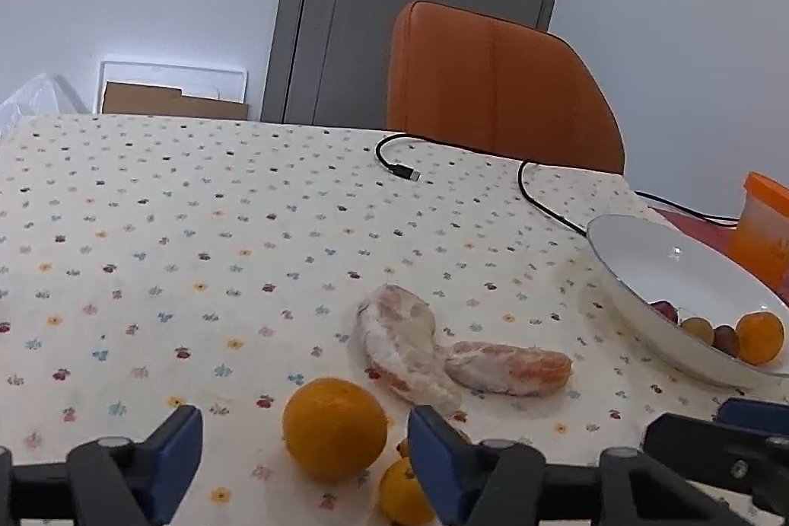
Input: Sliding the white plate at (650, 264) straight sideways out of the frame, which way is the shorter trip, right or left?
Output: right
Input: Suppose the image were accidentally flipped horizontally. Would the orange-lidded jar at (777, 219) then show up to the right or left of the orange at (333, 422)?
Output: left
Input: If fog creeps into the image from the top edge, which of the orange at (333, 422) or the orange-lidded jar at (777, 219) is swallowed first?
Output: the orange-lidded jar
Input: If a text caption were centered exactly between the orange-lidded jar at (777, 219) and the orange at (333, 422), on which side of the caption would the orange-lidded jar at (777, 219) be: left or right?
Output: right
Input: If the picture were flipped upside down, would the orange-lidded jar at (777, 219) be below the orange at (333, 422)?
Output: yes
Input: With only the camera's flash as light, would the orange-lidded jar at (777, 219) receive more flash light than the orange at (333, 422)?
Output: no
